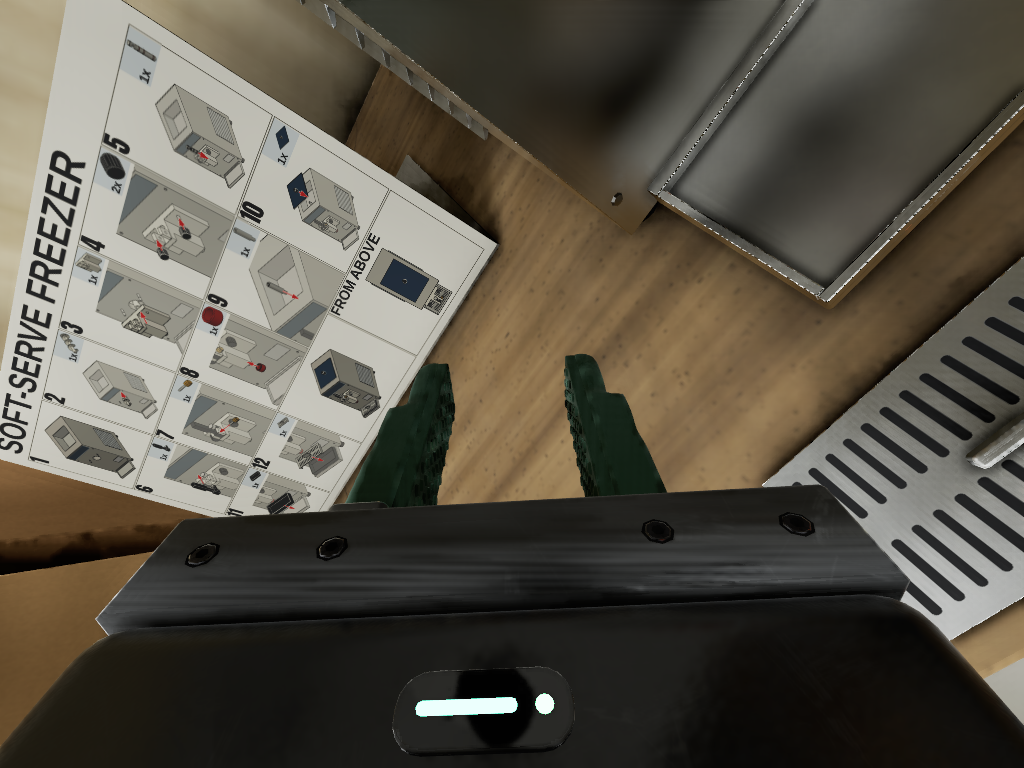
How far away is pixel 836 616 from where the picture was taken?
54mm

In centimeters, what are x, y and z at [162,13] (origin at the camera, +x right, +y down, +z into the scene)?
(-33.9, -36.0, 43.9)

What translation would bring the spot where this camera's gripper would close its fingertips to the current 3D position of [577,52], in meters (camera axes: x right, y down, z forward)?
(0.028, -0.134, 0.018)

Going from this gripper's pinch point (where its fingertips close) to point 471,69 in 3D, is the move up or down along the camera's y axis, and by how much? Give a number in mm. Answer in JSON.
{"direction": "up", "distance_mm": 114}

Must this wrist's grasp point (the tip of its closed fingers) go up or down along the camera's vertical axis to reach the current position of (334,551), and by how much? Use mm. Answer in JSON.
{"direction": "down", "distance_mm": 26}

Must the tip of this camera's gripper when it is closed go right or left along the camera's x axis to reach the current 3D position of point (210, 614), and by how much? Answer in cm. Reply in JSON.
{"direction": "left", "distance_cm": 4.0}

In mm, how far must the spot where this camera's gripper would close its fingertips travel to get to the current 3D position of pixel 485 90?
112

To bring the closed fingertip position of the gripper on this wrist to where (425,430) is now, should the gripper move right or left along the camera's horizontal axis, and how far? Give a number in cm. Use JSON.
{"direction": "left", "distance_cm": 2.2}

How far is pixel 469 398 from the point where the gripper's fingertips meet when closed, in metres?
0.237

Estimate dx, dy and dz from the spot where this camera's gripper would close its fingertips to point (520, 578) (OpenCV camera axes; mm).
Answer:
(2, 27, -101)

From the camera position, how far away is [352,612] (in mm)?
62

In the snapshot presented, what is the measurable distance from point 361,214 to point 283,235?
6.4cm

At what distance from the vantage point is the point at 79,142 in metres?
0.308

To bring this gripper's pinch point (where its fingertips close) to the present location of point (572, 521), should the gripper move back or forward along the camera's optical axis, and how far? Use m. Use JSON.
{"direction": "back", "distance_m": 0.092}

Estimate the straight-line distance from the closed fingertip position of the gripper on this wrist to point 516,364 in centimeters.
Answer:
20.4

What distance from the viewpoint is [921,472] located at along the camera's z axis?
0.644 ft

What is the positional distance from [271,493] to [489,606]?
515 millimetres

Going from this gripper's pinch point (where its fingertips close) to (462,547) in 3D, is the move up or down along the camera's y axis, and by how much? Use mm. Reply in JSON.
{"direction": "down", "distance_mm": 25}

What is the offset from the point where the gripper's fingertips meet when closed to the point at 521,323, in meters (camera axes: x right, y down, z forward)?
(0.009, -0.049, 0.204)

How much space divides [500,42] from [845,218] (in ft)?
0.553
